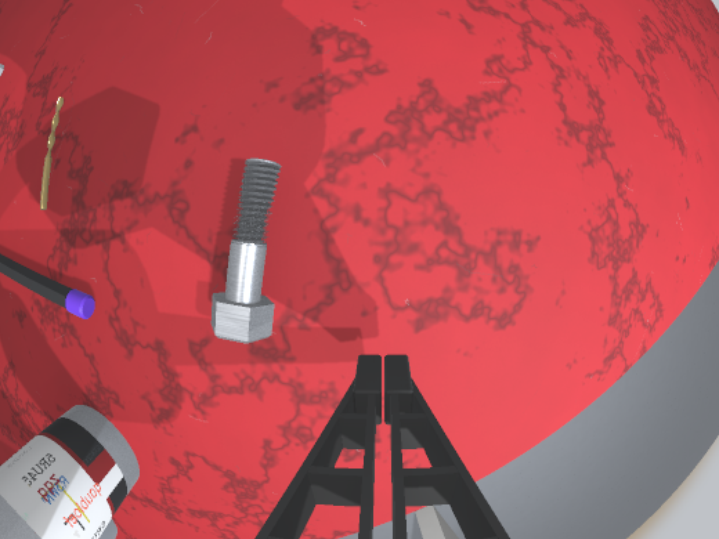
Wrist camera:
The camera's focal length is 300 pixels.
Relative to the camera, the bolt @ <248, 261> sits at a depth of 3 inches.
The pencil @ <42, 285> is at a depth of 3 inches.
Going straight from the pencil @ <42, 285> to the bolt @ <248, 261> covers 4 inches.
Straight-line distance, pixel <580, 97> to pixel <349, 513>: 9 inches.
The picture puts pixel <566, 75> at a depth of 4 inches.
Measured in 3D, the distance from pixel <566, 75> to pixel <198, 333> is 8 inches.
